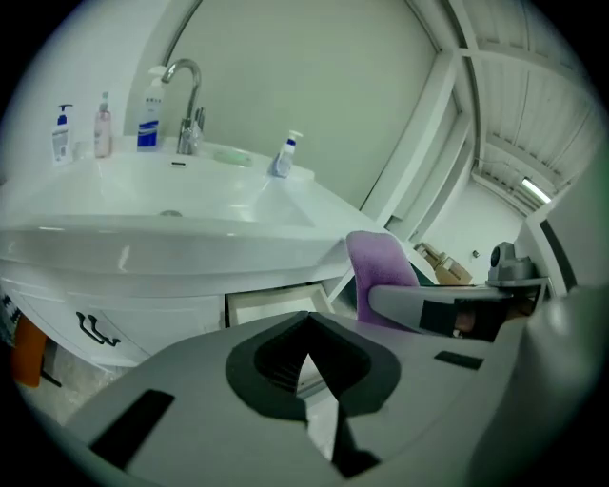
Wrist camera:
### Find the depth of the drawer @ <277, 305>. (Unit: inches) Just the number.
14.2

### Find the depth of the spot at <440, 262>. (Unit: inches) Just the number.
74.7

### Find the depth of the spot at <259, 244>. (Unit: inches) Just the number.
5.0

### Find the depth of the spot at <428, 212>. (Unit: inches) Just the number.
82.7

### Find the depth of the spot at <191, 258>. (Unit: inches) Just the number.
4.0

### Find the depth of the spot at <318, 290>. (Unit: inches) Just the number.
15.8

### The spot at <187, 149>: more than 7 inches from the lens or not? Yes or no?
yes

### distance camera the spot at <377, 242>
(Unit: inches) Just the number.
5.5

